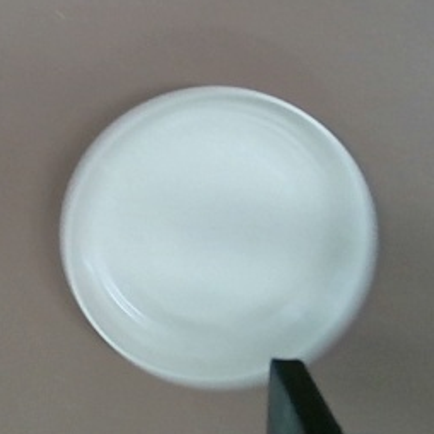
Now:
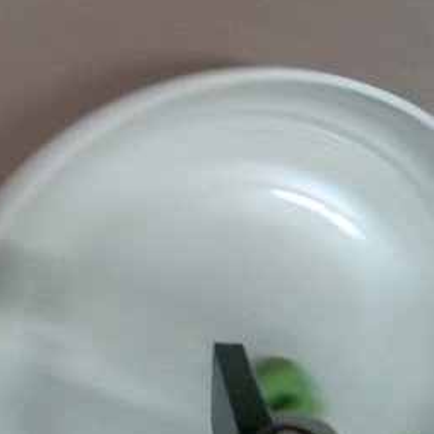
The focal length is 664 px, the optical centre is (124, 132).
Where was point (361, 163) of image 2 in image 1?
[261, 123]
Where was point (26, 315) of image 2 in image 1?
[111, 219]
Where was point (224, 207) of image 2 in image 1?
[197, 155]
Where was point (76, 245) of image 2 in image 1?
[128, 183]
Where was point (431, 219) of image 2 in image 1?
[304, 145]
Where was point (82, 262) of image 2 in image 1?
[133, 191]
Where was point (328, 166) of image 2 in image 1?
[245, 127]
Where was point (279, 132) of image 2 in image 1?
[215, 115]
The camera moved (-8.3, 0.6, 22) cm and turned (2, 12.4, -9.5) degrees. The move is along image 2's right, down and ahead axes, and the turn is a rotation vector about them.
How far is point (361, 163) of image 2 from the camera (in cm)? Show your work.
Same point in image 1: (261, 123)
Lens distortion: small
Without the rotation = (261, 123) rotated by (-2, -12.4, 9.5) degrees = (114, 157)
Shift in x = 114 - 361 = -247 px
Pixels from centre = 114 - 124 = -10 px
Depth = (focal length * move right - pixels from centre * move ahead) / shift = (664 * (-8.3) - (-10) * 22) / (-247) = (-5511.2 - (-220)) / (-247) = -5291.2 / (-247) = 21.4 cm
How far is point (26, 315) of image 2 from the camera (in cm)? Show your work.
Same point in image 1: (111, 219)
Lens distortion: small
Without the rotation = (111, 219) rotated by (-2, -12.4, 9.5) degrees = (-52, 230)
Shift in y = 230 - 315 = -85 px
Pixels from centre = 230 - 132 = 98 px
Depth = (focal length * move down - pixels from centre * move ahead) / shift = (664 * 0.6 - 98 * 22) / (-85) = (398.4 - 2156) / (-85) = -1757.6 / (-85) = 20.7 cm
